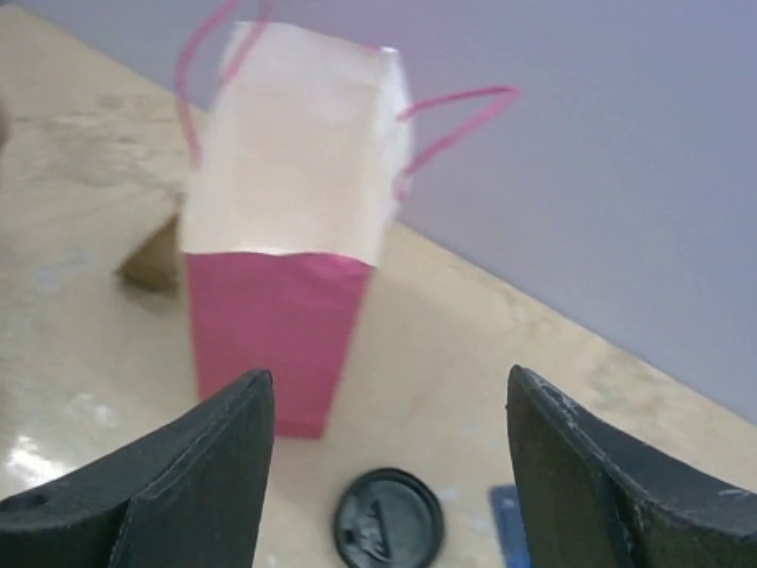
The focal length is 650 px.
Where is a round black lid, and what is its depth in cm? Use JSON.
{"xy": [388, 514], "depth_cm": 54.0}
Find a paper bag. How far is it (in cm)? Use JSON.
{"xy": [278, 276], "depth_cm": 37.5}
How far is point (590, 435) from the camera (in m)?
0.099
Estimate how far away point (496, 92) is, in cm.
57.2
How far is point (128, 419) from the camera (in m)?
0.561
